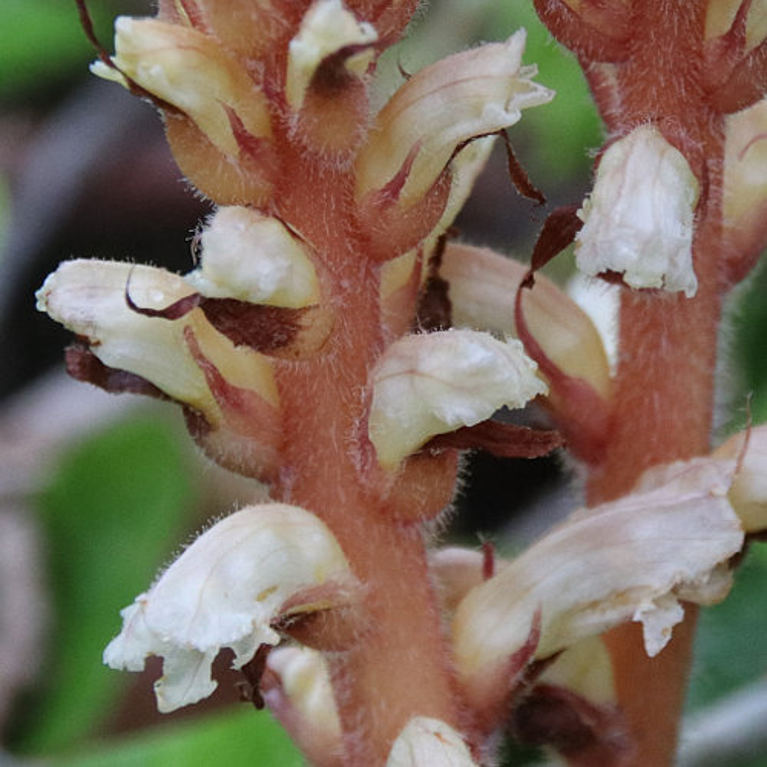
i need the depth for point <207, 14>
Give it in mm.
121 mm.
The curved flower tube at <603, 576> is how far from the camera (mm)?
133 mm.
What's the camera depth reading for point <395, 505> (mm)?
128 mm.
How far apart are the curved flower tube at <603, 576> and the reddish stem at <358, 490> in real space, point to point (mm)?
16 mm.
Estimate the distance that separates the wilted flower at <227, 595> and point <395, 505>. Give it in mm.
12 mm.
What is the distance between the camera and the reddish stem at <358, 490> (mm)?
128 mm.
